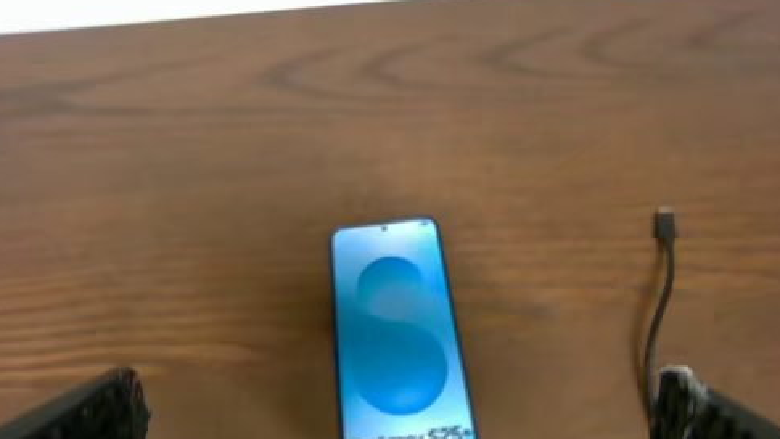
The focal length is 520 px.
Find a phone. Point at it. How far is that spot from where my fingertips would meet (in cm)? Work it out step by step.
Where the fingertips would meet: pixel (404, 404), depth ≈ 9.5 cm
Phone: pixel (407, 410), depth ≈ 29.4 cm
Ahead = object depth - fingertip depth = 29.4 - 9.5 = 19.9 cm
Right of the fingertips ≈ 0.0 cm
Down from the fingertips ≈ 7.4 cm
Straight-line distance = √(ahead² + right² + down²) = √(19.9² + 0.0² + 7.4²) = 21.2 cm
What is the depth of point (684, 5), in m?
0.52
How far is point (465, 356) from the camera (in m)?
0.32
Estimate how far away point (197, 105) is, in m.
0.44
